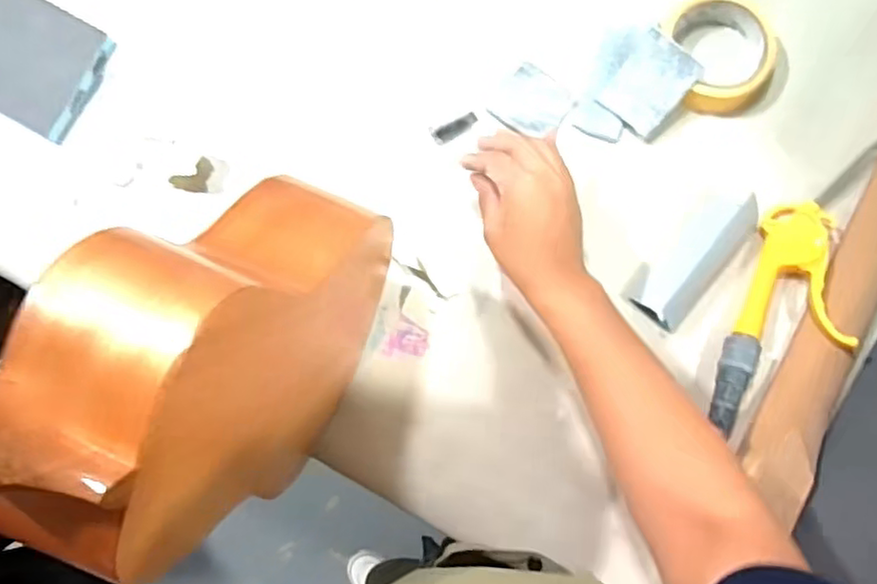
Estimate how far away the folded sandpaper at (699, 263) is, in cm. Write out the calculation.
Edge pixels: (754, 194), (652, 320)
True span ~ 13.0 cm
Span in the image = sqrt((754 - 652)**2 + (320 - 194)**2) = 162 px
Focal length ~ 640 px
Depth = focal length * true span / span in the image = 640 * 13.0 / 162 = 51.4 cm
